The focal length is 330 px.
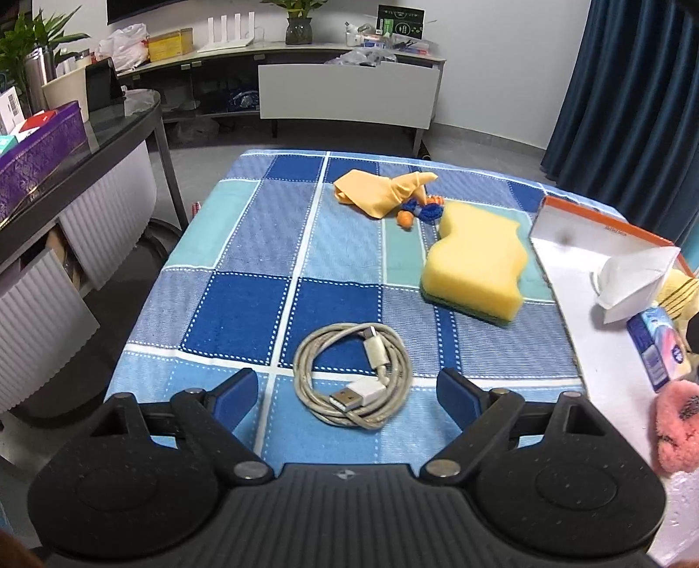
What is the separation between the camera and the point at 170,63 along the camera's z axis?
885 mm

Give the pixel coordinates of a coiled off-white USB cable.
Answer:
(353, 376)

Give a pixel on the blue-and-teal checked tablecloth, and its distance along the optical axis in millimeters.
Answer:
(245, 306), 208 millimeters

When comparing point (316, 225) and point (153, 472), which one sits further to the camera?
point (316, 225)

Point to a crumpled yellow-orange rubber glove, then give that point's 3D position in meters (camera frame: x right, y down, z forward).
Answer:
(382, 192), at (0.031, -0.091, 0.271)

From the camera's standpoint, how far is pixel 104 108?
414mm

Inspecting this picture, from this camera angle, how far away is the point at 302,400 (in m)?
0.162

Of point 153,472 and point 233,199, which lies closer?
point 153,472

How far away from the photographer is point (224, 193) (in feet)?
0.978

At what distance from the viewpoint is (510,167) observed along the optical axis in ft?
4.428

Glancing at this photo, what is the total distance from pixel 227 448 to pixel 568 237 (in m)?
0.342

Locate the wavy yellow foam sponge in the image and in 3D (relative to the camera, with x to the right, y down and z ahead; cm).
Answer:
[476, 264], at (8.6, -2.2, 20.5)

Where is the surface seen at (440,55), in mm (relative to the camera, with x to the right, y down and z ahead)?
(429, -1119, 1152)

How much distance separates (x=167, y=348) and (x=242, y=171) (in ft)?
0.751

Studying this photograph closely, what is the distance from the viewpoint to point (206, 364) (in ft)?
0.582

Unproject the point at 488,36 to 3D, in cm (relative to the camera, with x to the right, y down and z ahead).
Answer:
(64.9, -120.5, 102.7)

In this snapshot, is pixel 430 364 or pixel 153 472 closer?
pixel 153 472

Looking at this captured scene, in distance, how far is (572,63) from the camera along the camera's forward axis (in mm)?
1007

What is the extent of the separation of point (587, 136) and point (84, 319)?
1723mm

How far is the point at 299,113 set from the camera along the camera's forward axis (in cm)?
100.4

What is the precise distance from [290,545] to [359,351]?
153 millimetres
